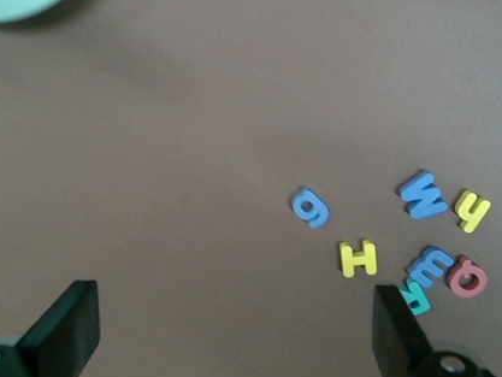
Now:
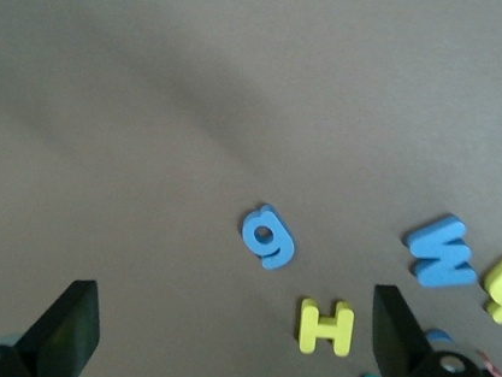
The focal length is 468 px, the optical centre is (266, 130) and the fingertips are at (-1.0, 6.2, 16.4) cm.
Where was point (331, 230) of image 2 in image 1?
[349, 195]
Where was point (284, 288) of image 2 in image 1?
[326, 238]
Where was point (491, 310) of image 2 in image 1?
[462, 225]
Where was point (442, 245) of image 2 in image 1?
[421, 190]
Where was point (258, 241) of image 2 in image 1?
[304, 211]
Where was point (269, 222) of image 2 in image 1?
[308, 197]
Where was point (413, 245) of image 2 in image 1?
[403, 193]
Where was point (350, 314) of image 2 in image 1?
[373, 246]
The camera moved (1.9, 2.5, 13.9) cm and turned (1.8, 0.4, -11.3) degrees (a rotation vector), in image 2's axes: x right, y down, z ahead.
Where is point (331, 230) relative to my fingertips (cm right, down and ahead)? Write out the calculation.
In image 1: (349, 195)
Lens distortion: small
Without the rotation = (349, 195) rotated by (-1.8, -0.4, 11.3) degrees = (330, 225)
Shift in y = 225 − 230 = -5 px, too small to triangulate
Depth by eye ≈ 26.3 cm
Right of the camera = (x − centre x) × depth ÷ focal length = (331 − 266) × 26.3 ÷ 468 = 3.7 cm
Down from the camera = (y − centre y) × depth ÷ focal length = (230 − 130) × 26.3 ÷ 468 = 5.6 cm
From the fingertips = (right, down, depth) − fingertips = (3.7, 5.6, 26.3) − (-1.0, 6.2, 16.4) = (4.7, -0.6, 9.9) cm
Between the fingers? no
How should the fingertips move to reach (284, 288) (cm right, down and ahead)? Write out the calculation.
In image 1: (326, 238)
Lens distortion: small
Without the rotation = (326, 238) rotated by (-1.8, -0.4, 11.3) degrees = (299, 263)
Shift in y = 263 − 288 = -25 px
Pixels from centre = 263 − 130 = 133 px
Depth = (focal length × move down − pixels from centre × move ahead) ÷ shift = (468 × 2.5 − 133 × 13.9) ÷ (-25) = (1170 − 1848.7) ÷ (-25) = -678.7 ÷ (-25) = 27.1 cm
Right of the camera = (x − centre x) × depth ÷ focal length = (284 − 266) × 27.1 ÷ 468 = 1.0 cm
Down from the camera = (y − centre y) × depth ÷ focal length = (288 − 130) × 27.1 ÷ 468 = 9.1 cm
From the fingertips = (right, down, depth) − fingertips = (1.0, 9.1, 27.1) − (-1.0, 6.2, 16.4) = (2.0, 2.9, 10.7) cm
Between the fingers? no
